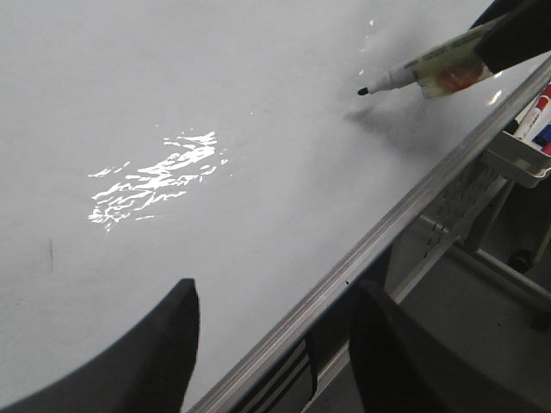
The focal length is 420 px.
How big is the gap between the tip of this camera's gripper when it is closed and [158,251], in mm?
150

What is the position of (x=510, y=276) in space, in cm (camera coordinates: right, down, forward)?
(60.2, 22.4, 109.9)

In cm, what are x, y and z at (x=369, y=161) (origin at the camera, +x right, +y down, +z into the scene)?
(7.2, -2.2, 32.6)

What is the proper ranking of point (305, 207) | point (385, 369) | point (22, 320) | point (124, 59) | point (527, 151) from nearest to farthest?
point (385, 369) < point (22, 320) < point (124, 59) < point (305, 207) < point (527, 151)

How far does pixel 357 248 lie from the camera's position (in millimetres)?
320

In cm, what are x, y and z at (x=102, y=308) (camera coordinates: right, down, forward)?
(-9.6, 6.6, 23.5)

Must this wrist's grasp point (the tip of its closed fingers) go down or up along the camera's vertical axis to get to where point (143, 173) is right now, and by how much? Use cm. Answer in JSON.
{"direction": "up", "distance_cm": 4.2}

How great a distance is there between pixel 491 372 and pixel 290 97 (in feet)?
3.357

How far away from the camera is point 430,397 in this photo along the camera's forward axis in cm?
6.5

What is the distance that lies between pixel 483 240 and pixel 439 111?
2.830 ft

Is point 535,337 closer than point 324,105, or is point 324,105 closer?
point 324,105

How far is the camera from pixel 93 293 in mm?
233

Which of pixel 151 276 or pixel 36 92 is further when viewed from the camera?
pixel 151 276

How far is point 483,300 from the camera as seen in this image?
1138 millimetres

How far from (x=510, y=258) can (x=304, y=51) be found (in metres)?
1.118

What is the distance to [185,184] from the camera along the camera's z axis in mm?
257

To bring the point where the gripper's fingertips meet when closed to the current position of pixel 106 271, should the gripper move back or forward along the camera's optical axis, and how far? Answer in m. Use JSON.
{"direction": "forward", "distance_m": 0.120}

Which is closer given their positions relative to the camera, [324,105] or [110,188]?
[110,188]

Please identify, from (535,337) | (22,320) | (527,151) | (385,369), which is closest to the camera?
(385,369)

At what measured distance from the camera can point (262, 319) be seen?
28.3cm

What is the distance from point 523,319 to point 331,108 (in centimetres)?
106.4

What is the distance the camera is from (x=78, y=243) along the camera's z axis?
9.04 inches

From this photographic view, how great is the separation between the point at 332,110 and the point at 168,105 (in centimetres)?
12.0

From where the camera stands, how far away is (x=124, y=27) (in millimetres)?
240

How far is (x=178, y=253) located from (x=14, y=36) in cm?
14.2

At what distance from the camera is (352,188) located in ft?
1.044

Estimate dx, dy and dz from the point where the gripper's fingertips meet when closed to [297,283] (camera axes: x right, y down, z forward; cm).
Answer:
(1.5, 3.3, 17.9)
